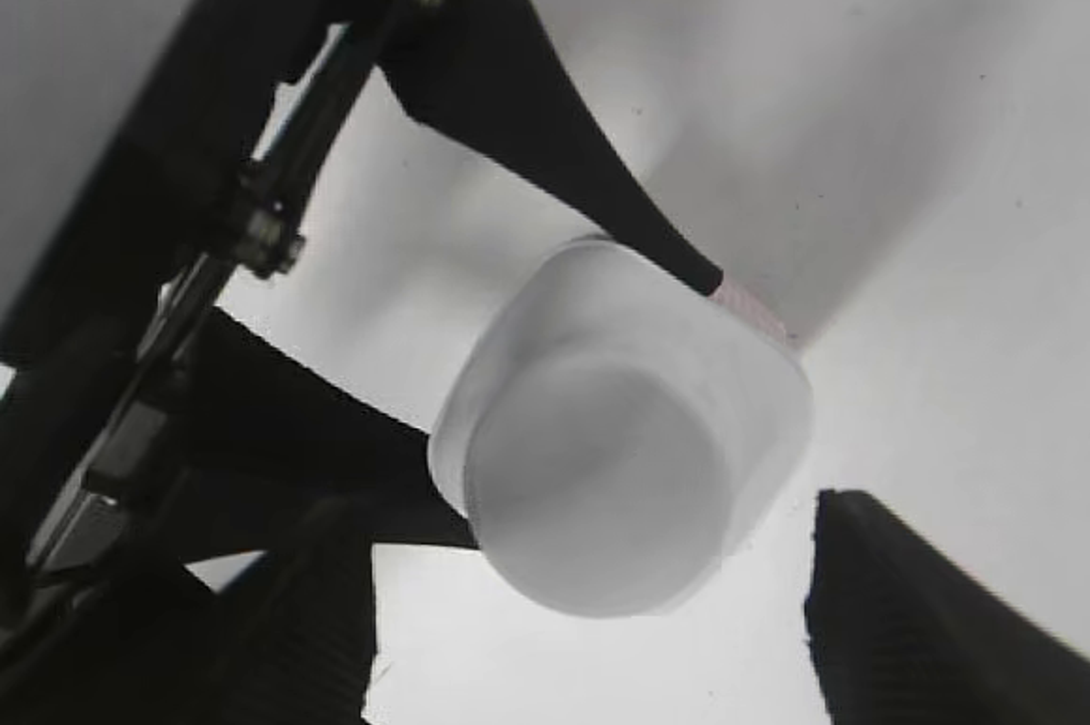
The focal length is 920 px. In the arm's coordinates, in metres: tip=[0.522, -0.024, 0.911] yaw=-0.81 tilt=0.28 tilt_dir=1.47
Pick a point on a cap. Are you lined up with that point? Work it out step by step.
Cap: at (596, 485)
Going straight down, the gripper lands at: (613, 523)
Offset right in the image ≈ -0.003 m
Offset up in the image ≈ 0.006 m
Image right, in the arm's axes = (cos(yaw), sin(yaw)) = (cos(-0.81), sin(-0.81)) = (0.689, -0.724)
Image up, in the arm's axes = (-sin(yaw), cos(yaw)) = (0.724, 0.689)
Move = offset right · image right + offset up · image up = -0.003 · (0.689, -0.724) + 0.006 · (0.724, 0.689) = (0.002, 0.006) m
New position = tip + move = (0.522, -0.024) + (0.002, 0.006) = (0.524, -0.018) m
Distance to move = √(0.002² + 0.006²) = 0.006 m
Lined up (within 0.02 m)? 0.006 < 0.02, so yes
